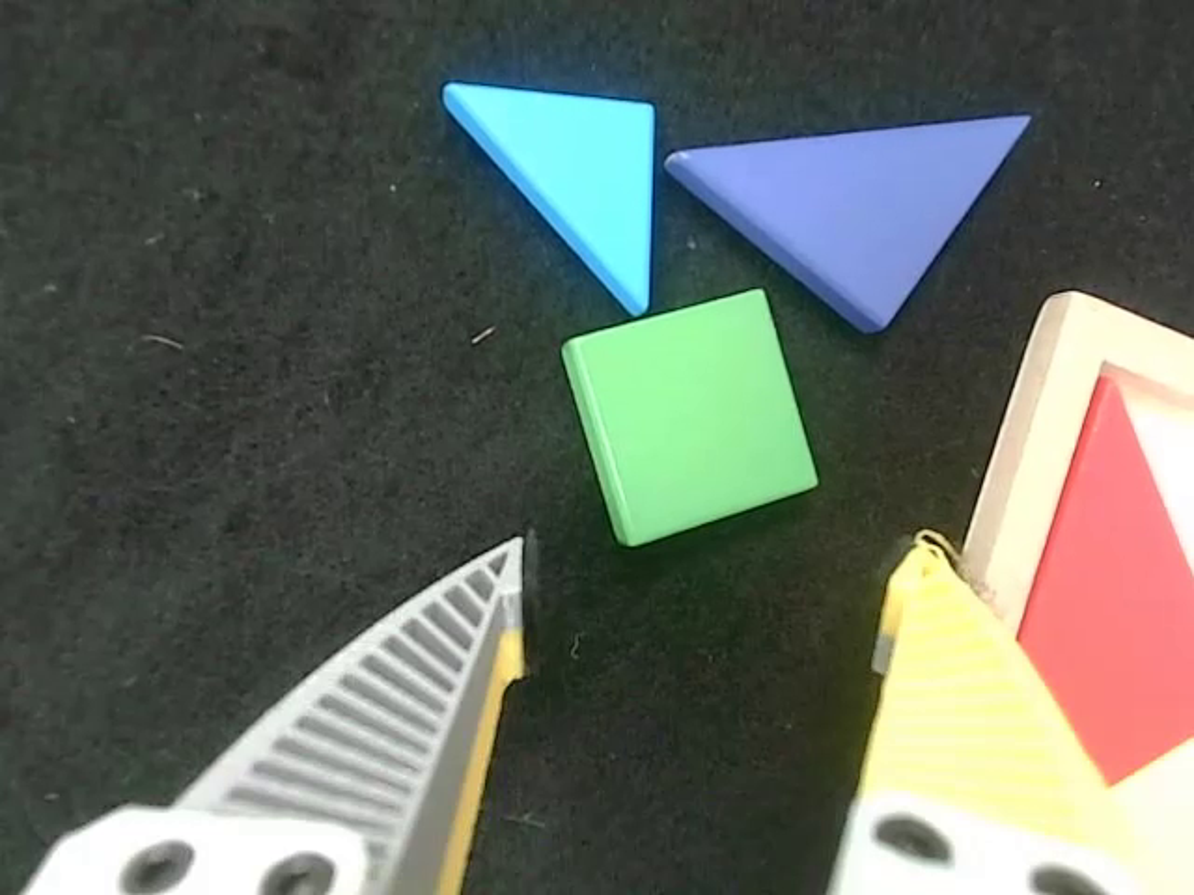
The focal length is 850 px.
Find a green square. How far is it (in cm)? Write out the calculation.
Pixel: (691, 414)
Edge pixels: (660, 314), (719, 518)
Apparent size = √((719 − 660)² + (518 − 314)²) = 212 px
True size ≈ 3.5 cm
Distance from the camera = focal length × true size ÷ apparent size = 850 × 3.5 ÷ 212 = 14.0 cm
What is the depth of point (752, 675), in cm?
15.0
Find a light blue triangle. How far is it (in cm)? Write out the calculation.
Pixel: (577, 166)
Edge pixels: (534, 208), (649, 105)
Apparent size = √((649 − 534)² + (208 − 105)²) = 154 px
True size ≈ 2.5 cm
Distance from the camera = focal length × true size ÷ apparent size = 850 × 2.5 ÷ 154 = 13.8 cm
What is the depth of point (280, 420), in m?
0.14
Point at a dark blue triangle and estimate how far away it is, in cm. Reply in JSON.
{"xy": [849, 196], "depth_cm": 14.4}
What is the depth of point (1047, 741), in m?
0.09
